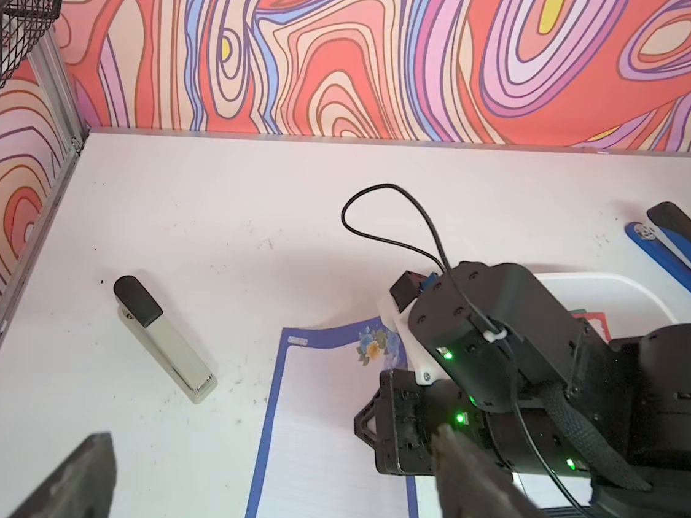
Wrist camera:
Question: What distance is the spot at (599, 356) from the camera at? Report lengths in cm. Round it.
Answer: around 24 cm

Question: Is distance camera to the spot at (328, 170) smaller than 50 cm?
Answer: nope

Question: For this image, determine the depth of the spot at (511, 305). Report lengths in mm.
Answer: around 229 mm

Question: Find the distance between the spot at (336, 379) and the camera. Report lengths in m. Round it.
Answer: around 0.48 m

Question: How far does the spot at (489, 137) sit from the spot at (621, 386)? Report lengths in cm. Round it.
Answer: around 64 cm

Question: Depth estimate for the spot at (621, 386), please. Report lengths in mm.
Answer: around 247 mm

